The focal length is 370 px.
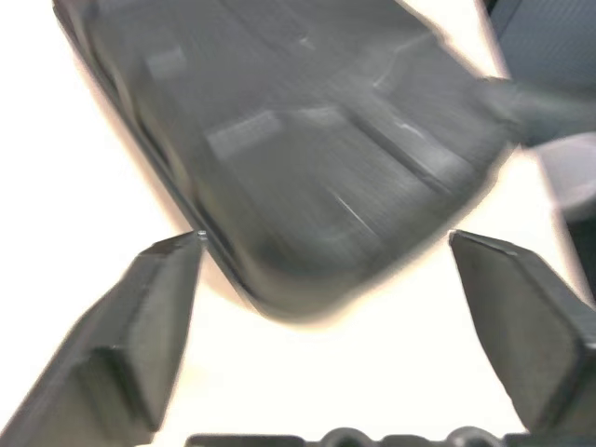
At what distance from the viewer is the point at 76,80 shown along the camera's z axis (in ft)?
0.667

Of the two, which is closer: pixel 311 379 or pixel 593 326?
pixel 593 326

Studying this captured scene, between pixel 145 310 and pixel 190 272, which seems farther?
pixel 190 272

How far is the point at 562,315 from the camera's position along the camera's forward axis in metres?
0.063

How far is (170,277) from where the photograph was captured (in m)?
0.079

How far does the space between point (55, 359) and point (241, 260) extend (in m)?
0.085

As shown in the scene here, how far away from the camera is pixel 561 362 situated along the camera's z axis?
0.063m

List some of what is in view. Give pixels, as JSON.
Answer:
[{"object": "case", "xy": [306, 157]}]

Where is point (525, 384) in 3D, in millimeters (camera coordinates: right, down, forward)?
(45, 31, 72)

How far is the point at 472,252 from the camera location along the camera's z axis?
95 millimetres

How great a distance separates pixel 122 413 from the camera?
64mm

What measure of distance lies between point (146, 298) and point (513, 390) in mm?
76

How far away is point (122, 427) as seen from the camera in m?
0.064

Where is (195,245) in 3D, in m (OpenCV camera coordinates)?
(-0.028, 0.006, 0.101)

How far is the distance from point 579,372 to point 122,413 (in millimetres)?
78

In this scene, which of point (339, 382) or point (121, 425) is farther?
point (339, 382)

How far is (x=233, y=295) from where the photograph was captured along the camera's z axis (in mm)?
158

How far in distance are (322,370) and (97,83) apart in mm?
184
